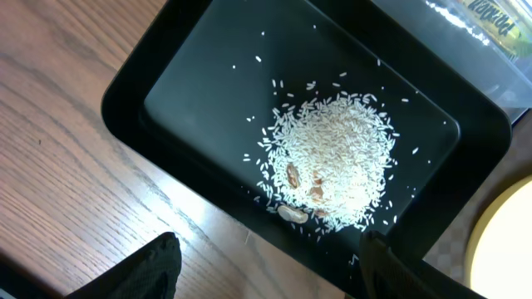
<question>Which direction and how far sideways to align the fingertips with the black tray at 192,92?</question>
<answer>Left 0.063 metres.</answer>
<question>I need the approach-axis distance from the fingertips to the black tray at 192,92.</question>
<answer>0.155 metres.</answer>
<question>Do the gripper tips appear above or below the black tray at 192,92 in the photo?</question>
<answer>Below.</answer>
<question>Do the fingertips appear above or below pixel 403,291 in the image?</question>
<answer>Above.</answer>
